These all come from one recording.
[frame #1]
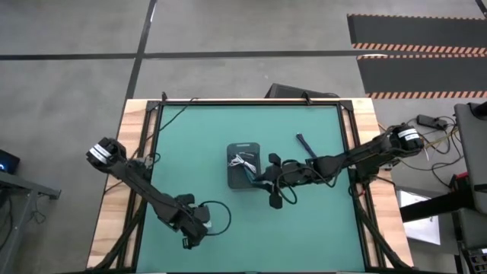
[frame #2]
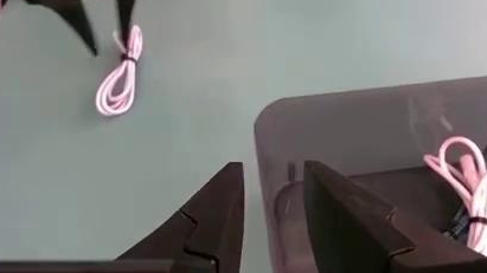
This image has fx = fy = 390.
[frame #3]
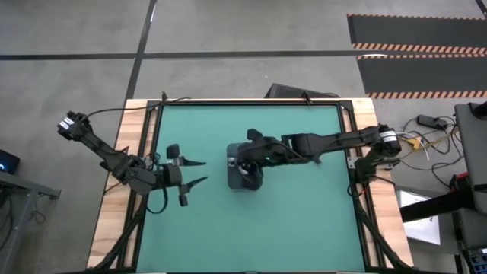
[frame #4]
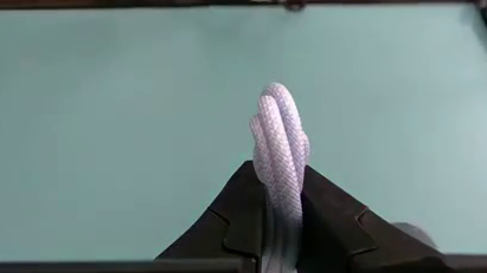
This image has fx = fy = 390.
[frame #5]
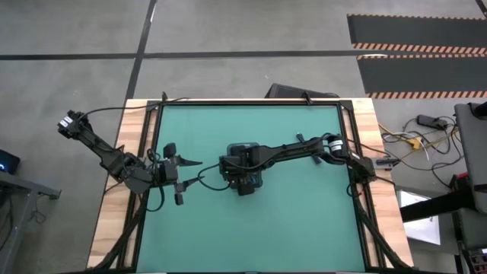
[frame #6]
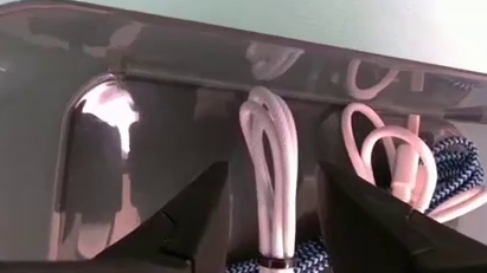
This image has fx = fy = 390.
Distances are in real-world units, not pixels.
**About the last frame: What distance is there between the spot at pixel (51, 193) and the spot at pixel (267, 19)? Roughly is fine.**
I'd say 0.10 meters.

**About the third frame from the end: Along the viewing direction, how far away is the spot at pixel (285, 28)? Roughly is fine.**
0.48 meters.

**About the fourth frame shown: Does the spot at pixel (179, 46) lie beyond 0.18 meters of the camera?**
Yes.

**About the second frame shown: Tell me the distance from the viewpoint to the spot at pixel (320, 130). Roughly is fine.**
Roughly 0.24 meters.

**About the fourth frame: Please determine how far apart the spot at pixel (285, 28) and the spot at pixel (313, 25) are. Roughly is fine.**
About 0.04 meters apart.

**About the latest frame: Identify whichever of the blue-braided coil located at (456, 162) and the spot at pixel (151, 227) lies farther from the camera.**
The more distant is the blue-braided coil located at (456, 162).

